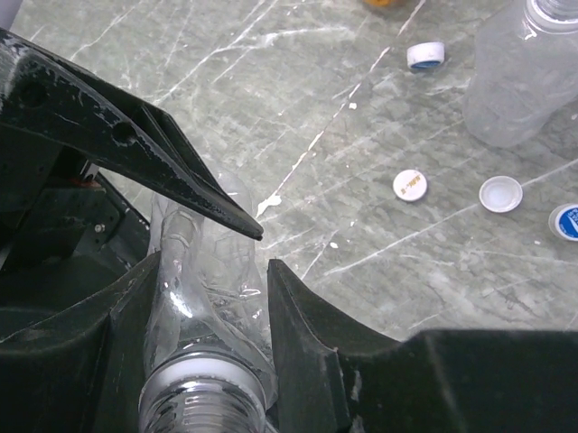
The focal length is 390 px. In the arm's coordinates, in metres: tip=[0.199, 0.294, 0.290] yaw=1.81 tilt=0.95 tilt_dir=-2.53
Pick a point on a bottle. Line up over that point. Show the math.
Bottle: at (539, 41)
Where the gripper would land: (352, 231)
Error right in the image ≈ 0.118 m
Error up in the image ≈ 0.101 m
Image right, in the arm's axes = (cos(yaw), sin(yaw)) = (cos(1.81), sin(1.81)) = (-0.237, 0.972)
Image up, in the arm's axes = (-sin(yaw), cos(yaw)) = (-0.972, -0.237)
Move = error right × image right + error up × image up = 0.118 × (-0.237, 0.972) + 0.101 × (-0.972, -0.237) = (-0.126, 0.091) m
New position = tip + move = (0.199, 0.294) + (-0.126, 0.091) = (0.073, 0.385) m
Distance to move = √((-0.126)² + 0.091²) = 0.155 m
Lined up already (within 0.02 m)? 0.155 ≥ 0.02, so no
